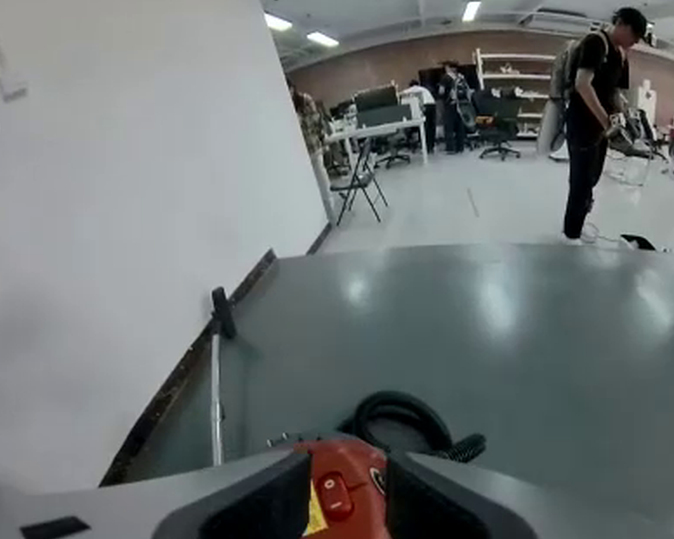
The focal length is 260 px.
Q1. depth from camera for pixel x=563, y=193
A1. 244 cm.

Q2. Give the depth of pixel x=475, y=233 relative to the camera.
A2. 208 cm.

Q3. How far does pixel x=362, y=301 lie from the point of view of this shot?
A3. 118 cm.

Q4. need distance pixel x=586, y=352 to pixel x=494, y=99
A4. 523 cm.

Q5. camera to pixel x=494, y=99 distance pls
A5. 410 cm.

Q6. Not the pixel distance, the real one: how far is pixel x=563, y=193 from pixel x=362, y=301?
A6. 294 cm.

Q7. Of the two, pixel x=341, y=286 and pixel x=586, y=352, which is closest to the camera?
A7. Pixel x=586, y=352.

